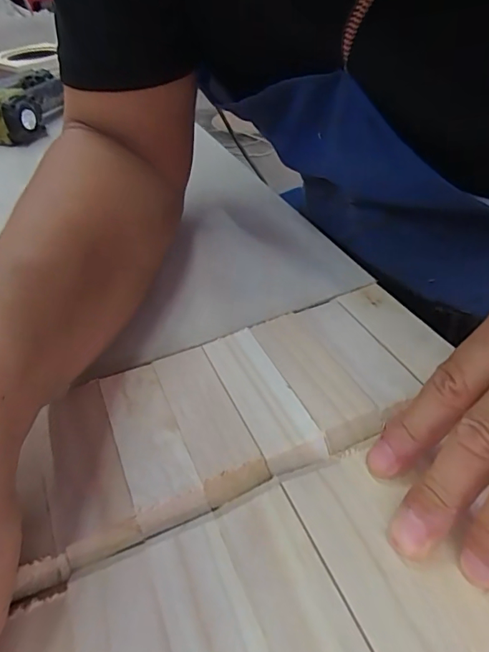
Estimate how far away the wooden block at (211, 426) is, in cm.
23.6
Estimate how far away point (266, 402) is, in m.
0.24
